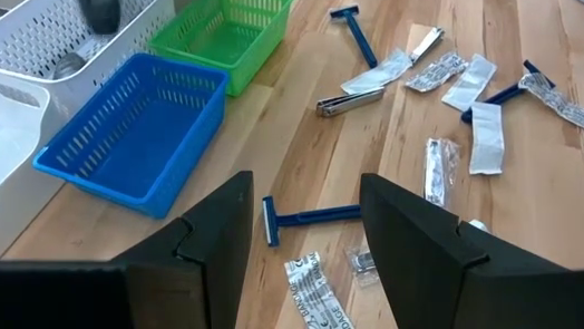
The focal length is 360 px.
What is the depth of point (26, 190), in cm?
30.1
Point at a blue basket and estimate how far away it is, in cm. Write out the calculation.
Location: (127, 150)
Edges: (92, 97), (197, 160)
Apparent span = √((197 - 92)² + (160 - 97)²) = 122 px
True span ≈ 11.4 cm
Depth = focal length · true span / apparent span = 360 · 11.4 / 122 = 33.6 cm
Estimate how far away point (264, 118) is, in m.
0.39
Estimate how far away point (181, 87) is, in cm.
38.0
